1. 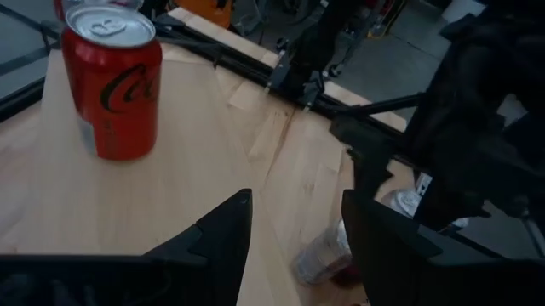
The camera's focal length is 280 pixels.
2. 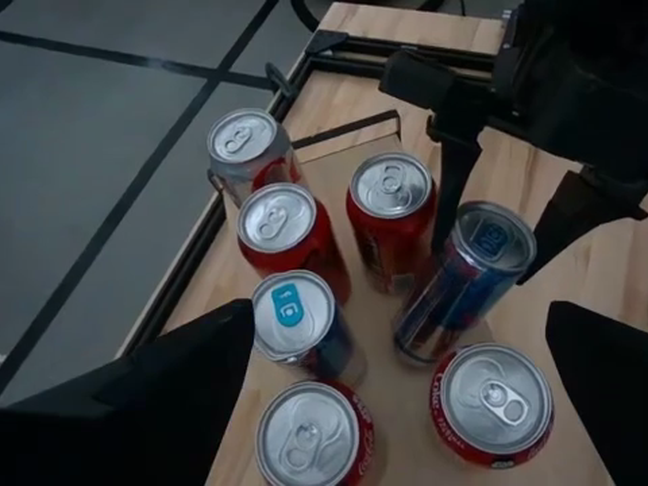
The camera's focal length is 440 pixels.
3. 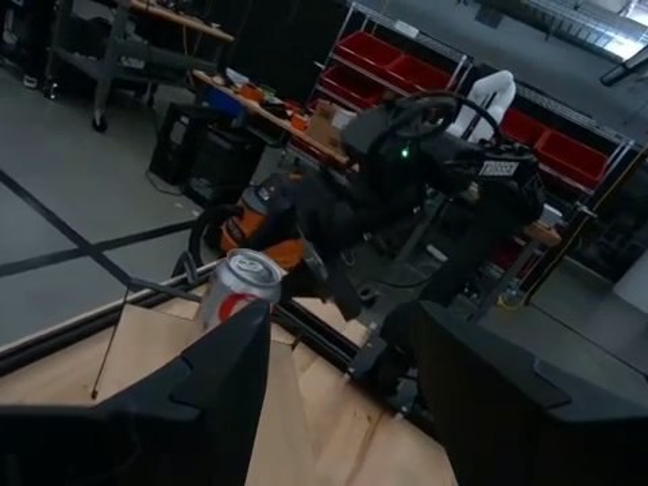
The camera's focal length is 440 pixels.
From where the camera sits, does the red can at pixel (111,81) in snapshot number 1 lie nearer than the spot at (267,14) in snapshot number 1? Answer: Yep
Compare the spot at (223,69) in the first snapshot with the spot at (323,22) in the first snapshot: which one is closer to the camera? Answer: The spot at (323,22) in the first snapshot
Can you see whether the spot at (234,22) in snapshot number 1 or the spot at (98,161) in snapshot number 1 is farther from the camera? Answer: The spot at (234,22) in snapshot number 1
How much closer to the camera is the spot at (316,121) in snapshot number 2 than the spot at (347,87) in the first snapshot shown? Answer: 6.5 ft
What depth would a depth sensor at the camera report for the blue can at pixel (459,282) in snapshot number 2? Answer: 0.8 ft
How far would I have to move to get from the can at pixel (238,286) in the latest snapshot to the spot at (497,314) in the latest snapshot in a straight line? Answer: 12.7 ft
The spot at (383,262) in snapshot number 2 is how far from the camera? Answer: 1.1 ft
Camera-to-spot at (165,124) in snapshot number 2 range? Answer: 6.7 ft
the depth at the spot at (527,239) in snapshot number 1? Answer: 7.3 ft
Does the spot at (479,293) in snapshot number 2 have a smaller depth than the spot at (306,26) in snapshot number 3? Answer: Yep
